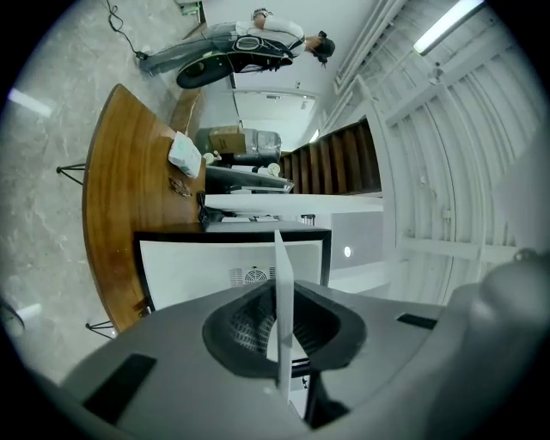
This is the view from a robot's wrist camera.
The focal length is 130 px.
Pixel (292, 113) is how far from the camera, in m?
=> about 3.189 m
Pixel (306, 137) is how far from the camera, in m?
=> about 4.338 m
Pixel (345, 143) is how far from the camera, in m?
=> about 2.155 m
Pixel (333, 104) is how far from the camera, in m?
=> about 2.552 m
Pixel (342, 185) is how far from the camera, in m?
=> about 2.223 m
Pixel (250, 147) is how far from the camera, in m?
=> about 2.146 m
